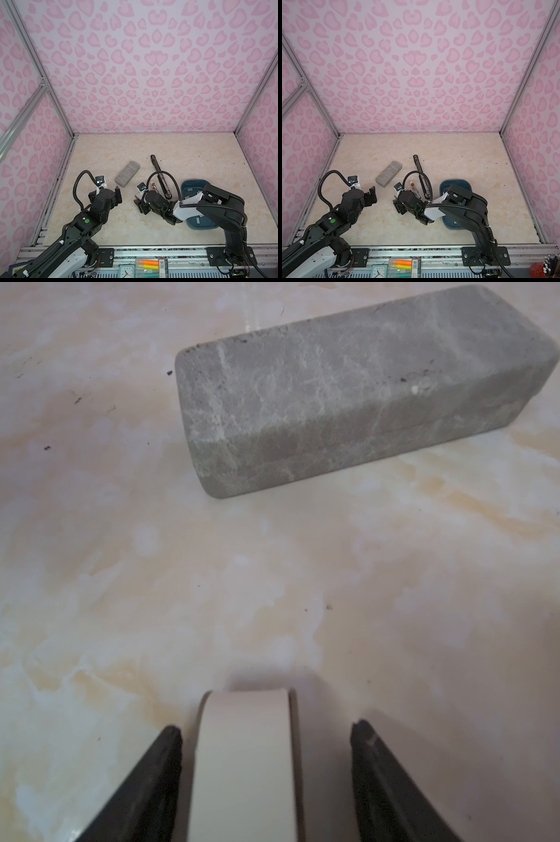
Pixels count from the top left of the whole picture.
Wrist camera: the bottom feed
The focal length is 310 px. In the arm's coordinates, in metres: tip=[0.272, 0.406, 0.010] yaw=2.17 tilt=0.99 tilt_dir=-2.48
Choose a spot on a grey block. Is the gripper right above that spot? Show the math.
Grey block: at (365, 379)
Spot straight below the gripper: (260, 741)
Gap right in the picture ≈ 0.046 m
Gap up in the picture ≈ 0.121 m
Picture right, in the arm's axes = (cos(yaw), sin(yaw)) = (cos(2.17), sin(2.17)) = (-0.564, 0.826)
Picture up, in the arm's axes = (-sin(yaw), cos(yaw)) = (-0.826, -0.564)
Move = gap right · picture right + gap up · picture up = 0.046 · (-0.564, 0.826) + 0.121 · (-0.826, -0.564) = (-0.126, -0.030) m
Goal = tip + move = (0.272, 0.406) + (-0.126, -0.030) = (0.146, 0.376) m
Distance to move = √((-0.126)² + (-0.030)²) = 0.130 m
Lined up (within 0.02 m)? 0.130 ≥ 0.02, so no
